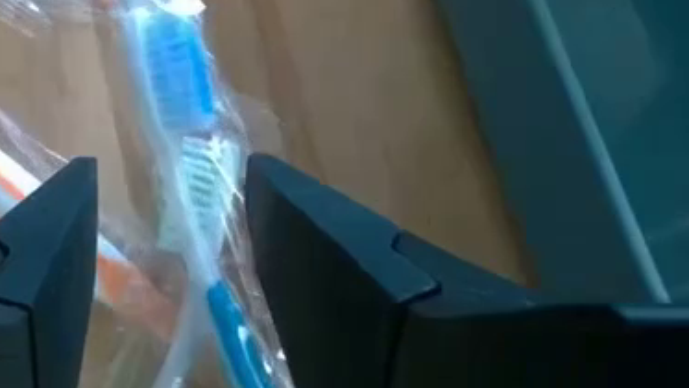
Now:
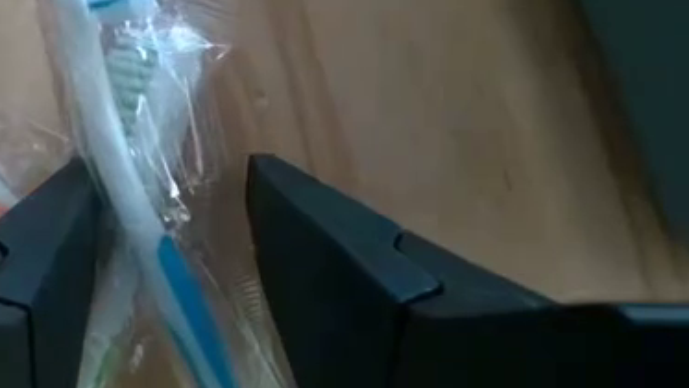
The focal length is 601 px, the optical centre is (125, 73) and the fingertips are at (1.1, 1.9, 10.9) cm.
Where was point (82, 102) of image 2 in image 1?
[166, 196]
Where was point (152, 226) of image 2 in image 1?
[211, 271]
